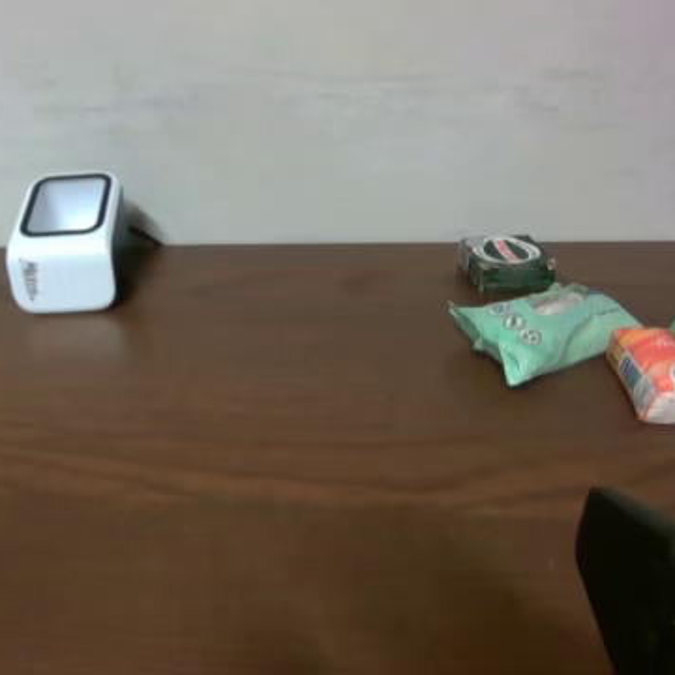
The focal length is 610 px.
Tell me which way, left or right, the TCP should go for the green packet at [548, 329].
right
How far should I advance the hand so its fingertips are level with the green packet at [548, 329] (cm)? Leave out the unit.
29.1
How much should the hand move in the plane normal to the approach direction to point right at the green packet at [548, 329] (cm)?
right: 19.0 and down: 9.0
